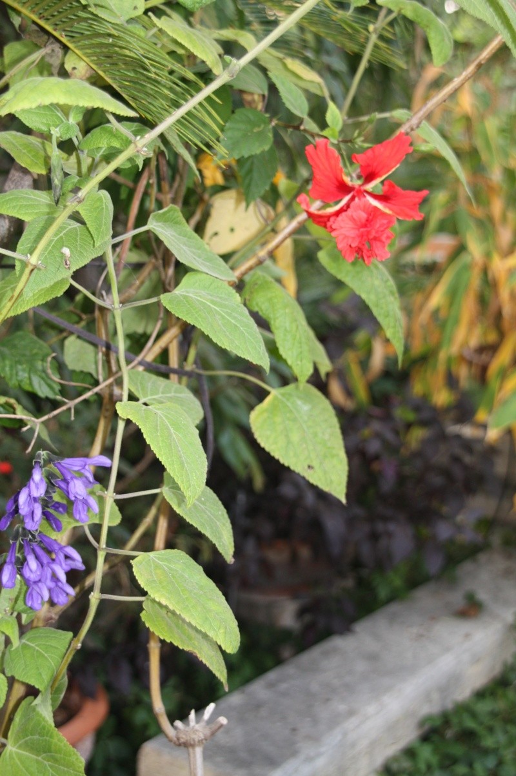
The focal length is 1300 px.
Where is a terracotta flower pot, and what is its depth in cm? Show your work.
Position in the image: (86, 722)
Opposite edges: (74, 748), (103, 687)
Apparent size = √((103 - 74)² + (748 - 687)²) = 68 px
True size ≈ 8.2 cm
Distance from the camera = focal length · true size / apparent size = 1300 · 8.2 / 68 = 156.8 cm
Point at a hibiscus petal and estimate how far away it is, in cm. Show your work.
Position in the image: (363, 232)
Opposite edges: (344, 212), (387, 257)
Apparent size = √((387 - 344)² + (257 - 212)²) = 62 px
True size ≈ 4.5 cm
Distance from the camera = focal length · true size / apparent size = 1300 · 4.5 / 62 = 94.4 cm
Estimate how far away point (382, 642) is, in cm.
191.6
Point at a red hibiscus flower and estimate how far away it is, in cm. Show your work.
Position in the image: (359, 199)
Opposite edges: (353, 153), (370, 262)
Apparent size = √((370 - 353)² + (262 - 153)²) = 110 px
True size ≈ 8.0 cm
Distance from the camera = focal length · true size / apparent size = 1300 · 8.0 / 110 = 94.5 cm
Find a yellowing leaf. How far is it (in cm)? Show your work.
Position in the image: (234, 221)
Opposite edges: (204, 241), (264, 202)
Apparent size = √((264 - 204)² + (241 - 202)²) = 72 px
True size ≈ 6.5 cm
Distance from the camera = focal length · true size / apparent size = 1300 · 6.5 / 72 = 117.4 cm
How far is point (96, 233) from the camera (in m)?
0.838
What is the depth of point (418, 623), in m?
2.015
